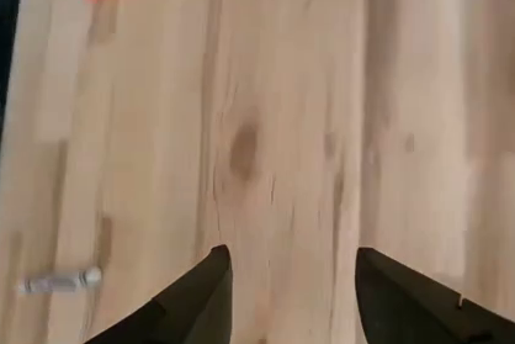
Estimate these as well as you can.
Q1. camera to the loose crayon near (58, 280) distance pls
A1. 11.1 inches

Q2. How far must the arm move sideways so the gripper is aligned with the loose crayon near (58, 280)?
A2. left: 6.2 inches

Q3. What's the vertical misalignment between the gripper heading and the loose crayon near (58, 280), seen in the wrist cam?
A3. down: 3.9 inches

